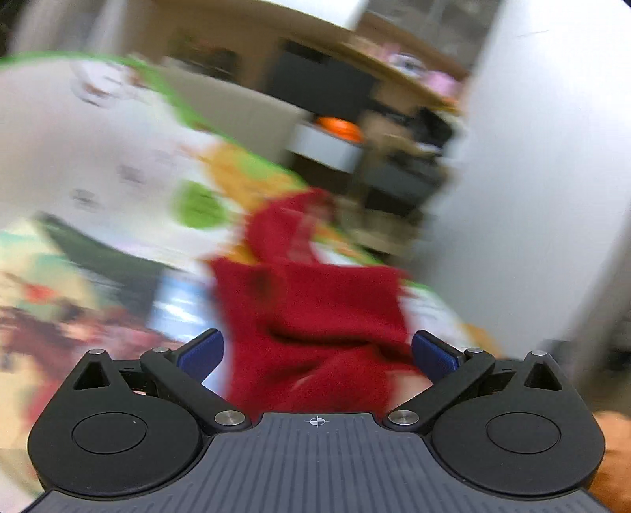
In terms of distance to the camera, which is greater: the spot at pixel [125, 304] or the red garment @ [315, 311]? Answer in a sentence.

The red garment @ [315, 311] is the farther one.

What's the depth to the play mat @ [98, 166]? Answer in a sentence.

The camera is 34.2 cm from the play mat @ [98, 166].

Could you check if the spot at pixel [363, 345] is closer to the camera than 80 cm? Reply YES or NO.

YES

